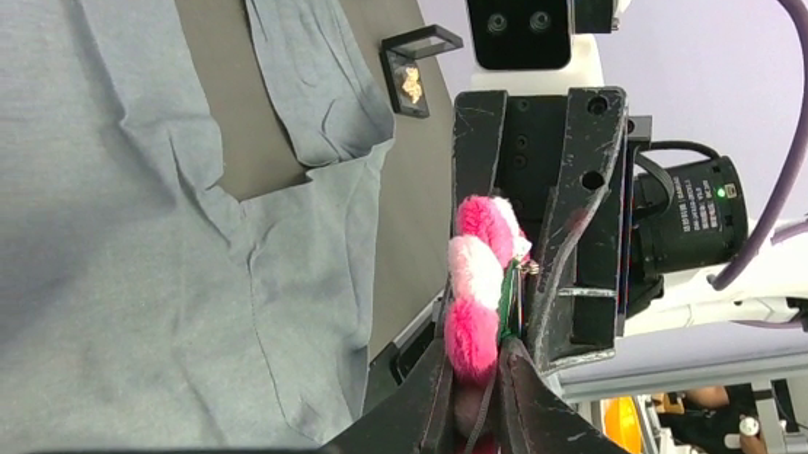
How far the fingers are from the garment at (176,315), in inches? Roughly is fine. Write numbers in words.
ten inches
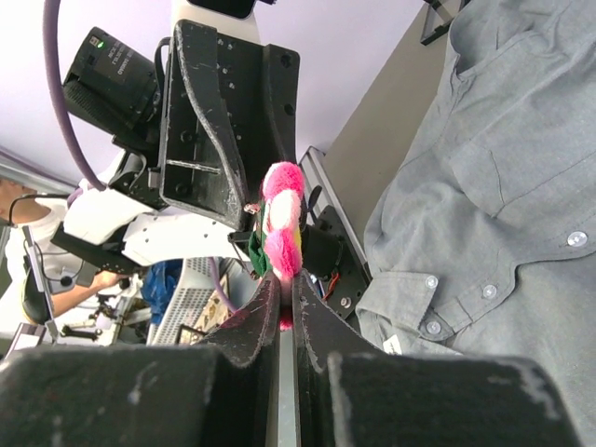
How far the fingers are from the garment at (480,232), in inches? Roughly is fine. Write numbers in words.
ten inches
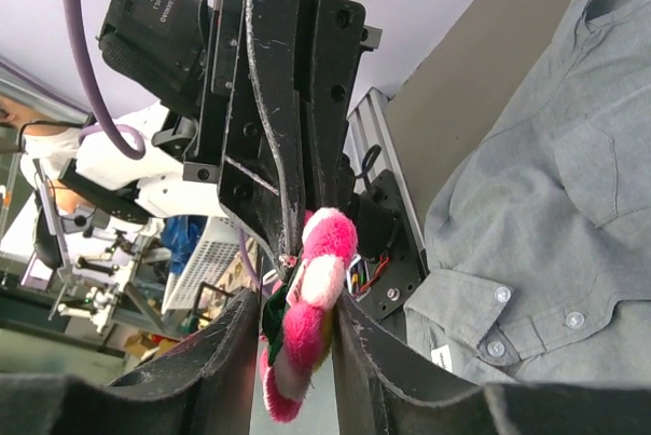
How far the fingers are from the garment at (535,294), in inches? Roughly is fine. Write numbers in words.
nine inches
